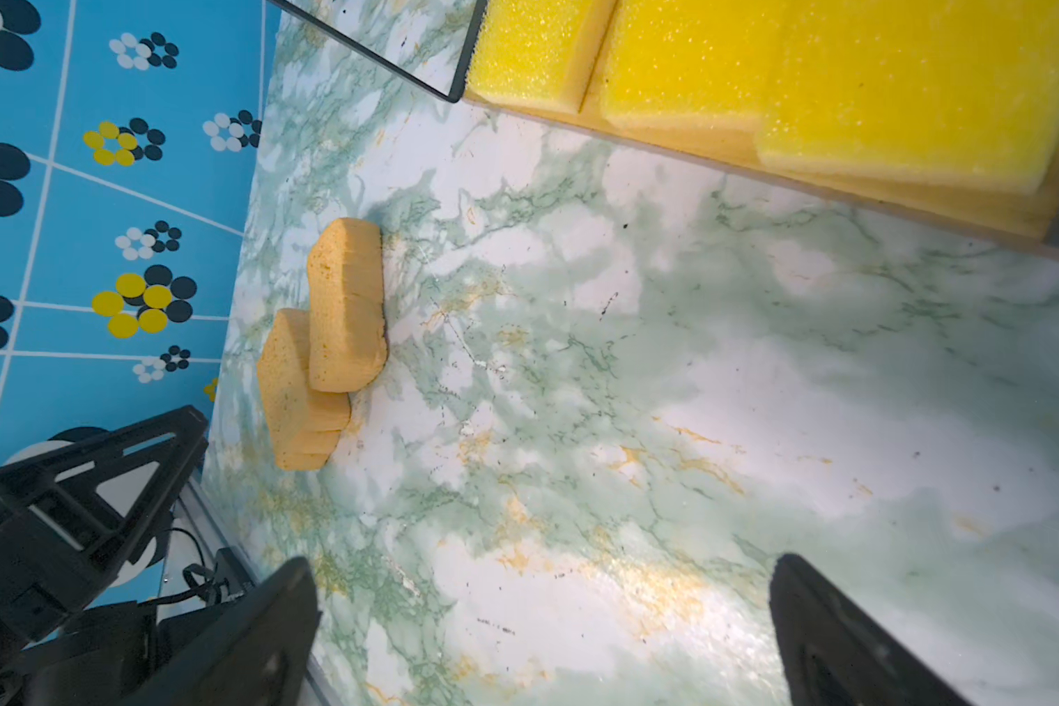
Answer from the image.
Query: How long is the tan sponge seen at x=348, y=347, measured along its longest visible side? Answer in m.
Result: Roughly 0.117 metres.
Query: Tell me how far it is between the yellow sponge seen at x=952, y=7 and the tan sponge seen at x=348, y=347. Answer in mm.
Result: Roughly 317 millimetres.
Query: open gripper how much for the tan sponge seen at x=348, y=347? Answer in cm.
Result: Roughly 5.5 centimetres.
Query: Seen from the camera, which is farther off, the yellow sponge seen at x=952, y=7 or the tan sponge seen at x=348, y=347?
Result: The tan sponge.
